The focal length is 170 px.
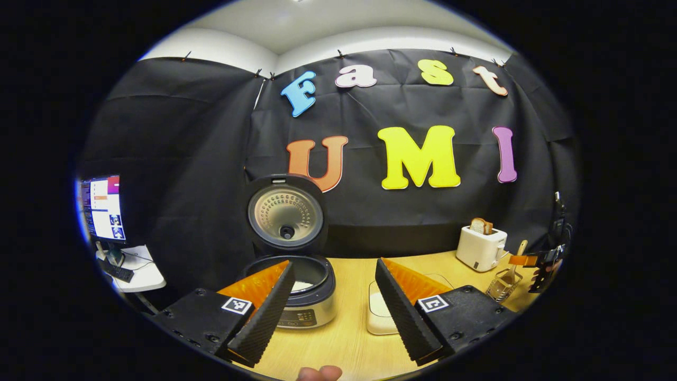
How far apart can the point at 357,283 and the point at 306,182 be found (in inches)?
15.73

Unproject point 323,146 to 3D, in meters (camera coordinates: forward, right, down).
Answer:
(0.759, -0.070, -0.248)

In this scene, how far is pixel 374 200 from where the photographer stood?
673 mm

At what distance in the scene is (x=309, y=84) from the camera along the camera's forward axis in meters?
0.792

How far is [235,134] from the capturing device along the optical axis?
78.9 centimetres

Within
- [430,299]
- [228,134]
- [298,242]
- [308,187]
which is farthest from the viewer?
[228,134]

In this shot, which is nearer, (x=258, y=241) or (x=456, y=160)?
(x=258, y=241)

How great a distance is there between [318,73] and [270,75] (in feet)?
1.531

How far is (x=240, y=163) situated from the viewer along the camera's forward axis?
2.693ft

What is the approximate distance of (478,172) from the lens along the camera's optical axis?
19.46 inches

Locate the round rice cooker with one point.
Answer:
(301,286)

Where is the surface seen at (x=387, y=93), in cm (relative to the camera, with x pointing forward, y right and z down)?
(64.0, 23.3, -53.5)

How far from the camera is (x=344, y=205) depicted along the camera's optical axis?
709 mm

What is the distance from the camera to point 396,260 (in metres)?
0.628

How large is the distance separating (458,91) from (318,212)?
2.853 ft

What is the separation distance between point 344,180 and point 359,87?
1.821 feet

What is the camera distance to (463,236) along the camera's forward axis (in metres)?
0.487

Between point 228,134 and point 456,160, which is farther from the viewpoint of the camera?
point 228,134

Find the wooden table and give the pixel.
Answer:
[344,338]
